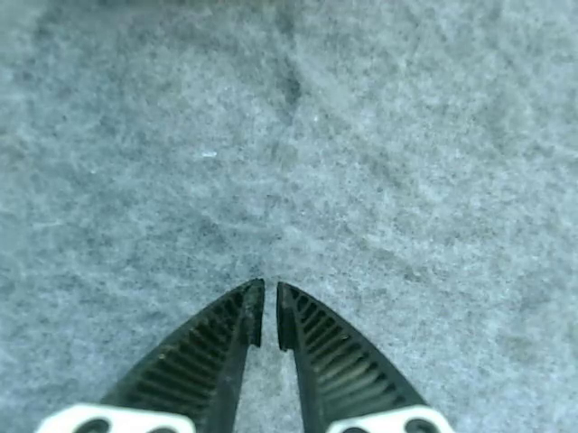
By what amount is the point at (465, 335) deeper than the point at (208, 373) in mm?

50 millimetres

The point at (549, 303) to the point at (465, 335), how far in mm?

32 millimetres

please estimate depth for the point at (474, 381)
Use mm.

136 millimetres

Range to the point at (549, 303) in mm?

140 millimetres

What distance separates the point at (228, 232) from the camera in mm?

132 millimetres

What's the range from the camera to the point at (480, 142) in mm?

144 millimetres

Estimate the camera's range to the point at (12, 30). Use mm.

133 millimetres

